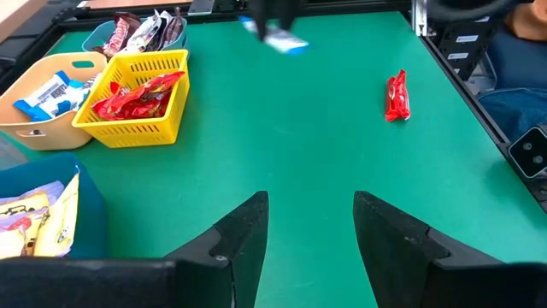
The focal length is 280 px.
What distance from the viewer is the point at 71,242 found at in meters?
0.204

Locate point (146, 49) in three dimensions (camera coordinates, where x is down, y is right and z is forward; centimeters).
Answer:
(-16.7, -20.1, 42.6)

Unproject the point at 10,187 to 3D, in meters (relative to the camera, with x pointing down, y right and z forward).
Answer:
(0.031, -0.265, 0.273)

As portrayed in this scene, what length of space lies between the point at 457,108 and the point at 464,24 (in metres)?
0.339

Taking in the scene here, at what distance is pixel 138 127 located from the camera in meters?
0.328

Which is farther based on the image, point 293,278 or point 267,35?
point 267,35

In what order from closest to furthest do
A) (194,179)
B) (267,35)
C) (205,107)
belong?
(267,35), (194,179), (205,107)

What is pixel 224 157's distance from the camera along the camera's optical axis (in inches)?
13.65

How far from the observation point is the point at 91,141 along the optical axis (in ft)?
1.229

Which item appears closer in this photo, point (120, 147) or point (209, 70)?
point (120, 147)

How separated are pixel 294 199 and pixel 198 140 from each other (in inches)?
6.06

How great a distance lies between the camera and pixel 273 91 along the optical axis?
42.6 centimetres

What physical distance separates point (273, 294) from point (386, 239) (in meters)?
0.201

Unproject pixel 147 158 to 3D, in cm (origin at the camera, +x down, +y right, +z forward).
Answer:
(0.2, -16.4, 35.2)

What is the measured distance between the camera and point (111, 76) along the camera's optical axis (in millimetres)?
391

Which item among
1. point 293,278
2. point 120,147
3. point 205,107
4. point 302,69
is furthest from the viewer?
point 302,69

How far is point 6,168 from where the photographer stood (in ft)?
0.950

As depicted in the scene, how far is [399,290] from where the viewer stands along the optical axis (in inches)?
2.76

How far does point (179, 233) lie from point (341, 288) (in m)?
0.168

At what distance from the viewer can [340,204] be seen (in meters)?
0.297

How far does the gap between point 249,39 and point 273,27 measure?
0.256 meters

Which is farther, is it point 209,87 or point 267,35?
point 209,87

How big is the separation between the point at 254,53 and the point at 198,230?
33.9cm
